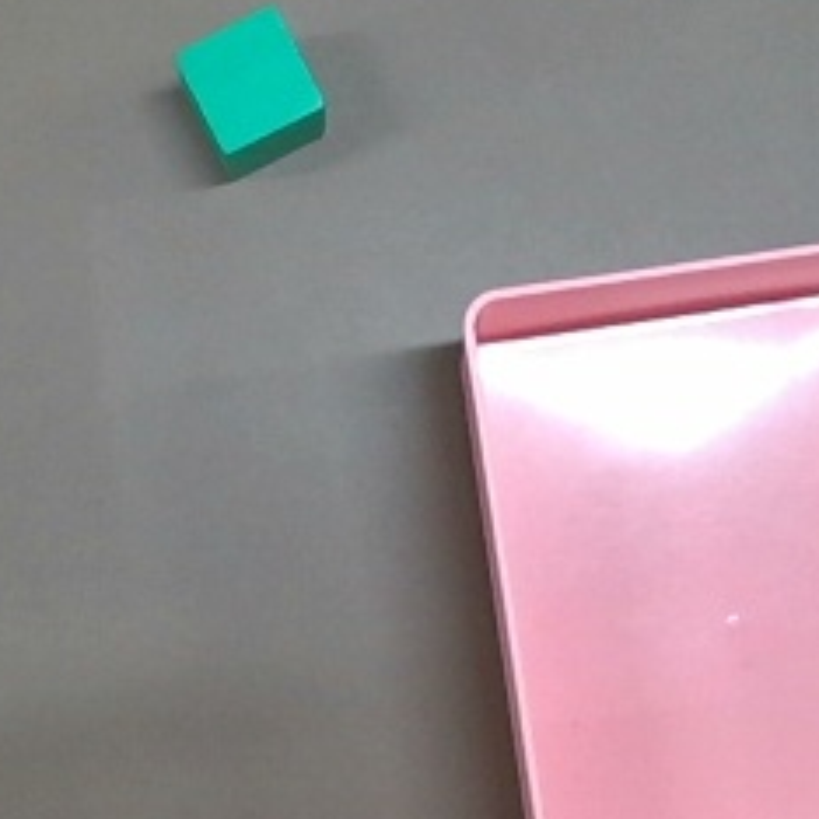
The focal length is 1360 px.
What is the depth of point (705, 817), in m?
0.652
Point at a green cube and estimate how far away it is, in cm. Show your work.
Pixel: (250, 82)
Edges: (200, 118), (306, 65)
Size in the image = √((306 − 200)² + (118 − 65)²) = 119 px
Real size ≈ 5.1 cm
Distance from the camera = focal length × real size / size in the image = 1360 × 5.1 / 119 = 58.3 cm
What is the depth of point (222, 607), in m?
0.640
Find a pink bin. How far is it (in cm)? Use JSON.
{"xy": [785, 502], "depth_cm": 64.3}
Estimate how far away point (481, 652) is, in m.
0.645
